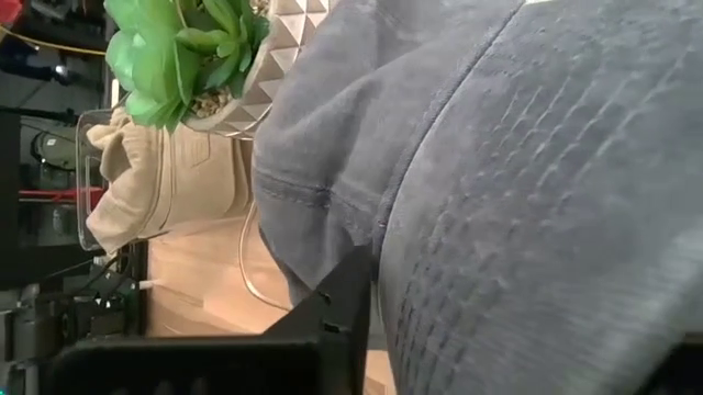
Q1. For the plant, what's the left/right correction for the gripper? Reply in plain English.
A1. Maybe 9.9 centimeters to the left.

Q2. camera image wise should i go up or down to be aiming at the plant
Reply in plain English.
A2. I'd say up.

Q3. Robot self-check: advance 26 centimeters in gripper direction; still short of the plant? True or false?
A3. False

